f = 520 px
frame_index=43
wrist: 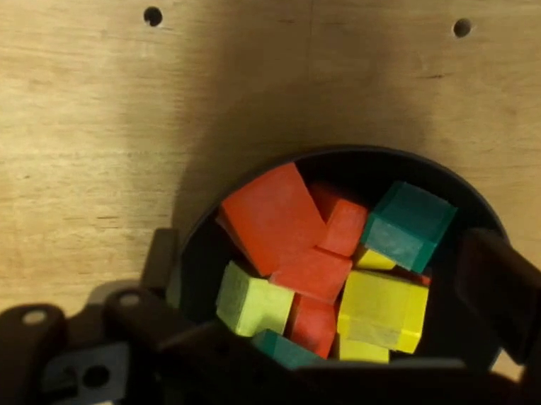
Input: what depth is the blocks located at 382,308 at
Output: Measured from the camera, the blocks located at 382,308 is 270 millimeters away.
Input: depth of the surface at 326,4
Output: The distance between the lens and the surface at 326,4 is 266 millimeters.
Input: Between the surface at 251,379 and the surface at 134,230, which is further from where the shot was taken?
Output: Between the surface at 134,230 and the surface at 251,379, the one lying at greater depth is the surface at 134,230.
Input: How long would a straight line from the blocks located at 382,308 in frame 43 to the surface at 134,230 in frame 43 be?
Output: The vector from the blocks located at 382,308 in frame 43 to the surface at 134,230 in frame 43 has a length of 142 millimeters.
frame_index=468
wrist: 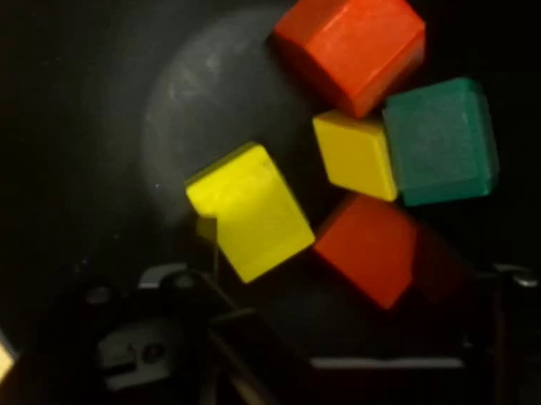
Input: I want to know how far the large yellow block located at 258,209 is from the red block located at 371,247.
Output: In the real scene, the large yellow block located at 258,209 and the red block located at 371,247 are separated by 40 millimeters, point to point.
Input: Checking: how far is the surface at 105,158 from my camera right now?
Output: From the viewpoint of this photo, the surface at 105,158 is 159 millimeters away.
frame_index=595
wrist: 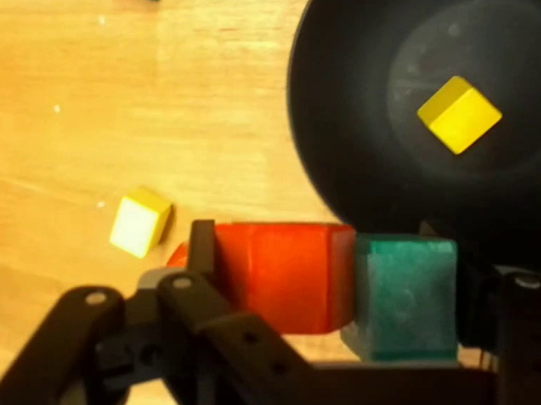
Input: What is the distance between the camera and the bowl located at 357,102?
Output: The estimated depth of the bowl located at 357,102 from the camera is 283 millimeters.
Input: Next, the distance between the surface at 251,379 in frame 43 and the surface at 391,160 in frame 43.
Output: The Euclidean distance from the surface at 251,379 in frame 43 to the surface at 391,160 in frame 43 measures 189 millimeters.
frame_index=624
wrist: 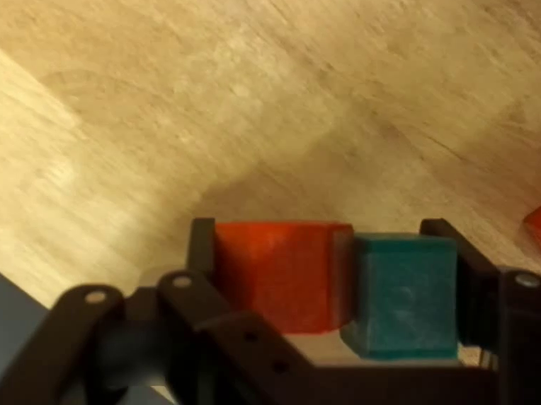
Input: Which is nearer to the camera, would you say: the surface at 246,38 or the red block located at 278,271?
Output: In the depth comparison of the surface at 246,38 and the red block located at 278,271, the closer one is the red block located at 278,271.
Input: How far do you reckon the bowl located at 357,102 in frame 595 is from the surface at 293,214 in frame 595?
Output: The segment joining the bowl located at 357,102 in frame 595 and the surface at 293,214 in frame 595 has a length of 83 millimeters.
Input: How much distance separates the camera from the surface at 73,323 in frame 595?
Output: The z-distance from the camera to the surface at 73,323 in frame 595 is 101 millimeters.
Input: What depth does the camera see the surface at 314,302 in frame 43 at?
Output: The estimated depth of the surface at 314,302 in frame 43 from the camera is 280 millimeters.
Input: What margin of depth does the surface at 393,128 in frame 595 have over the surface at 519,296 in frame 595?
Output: The front-to-back separation from the surface at 519,296 in frame 595 back to the surface at 393,128 in frame 595 is 174 millimeters.
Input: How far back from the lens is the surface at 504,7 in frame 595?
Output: The surface at 504,7 in frame 595 appears at a camera distance of 264 millimeters.
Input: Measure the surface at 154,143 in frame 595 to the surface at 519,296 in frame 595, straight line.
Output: Taking depth into account, the surface at 154,143 in frame 595 and the surface at 519,296 in frame 595 are 272 millimeters apart.
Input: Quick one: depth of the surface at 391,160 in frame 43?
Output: The camera is separated from the surface at 391,160 in frame 43 by 255 millimeters.
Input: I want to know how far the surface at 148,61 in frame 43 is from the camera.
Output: Looking through the camera, the surface at 148,61 in frame 43 is about 263 millimeters away.
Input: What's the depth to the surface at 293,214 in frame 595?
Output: Measured from the camera, the surface at 293,214 in frame 595 is 329 millimeters away.
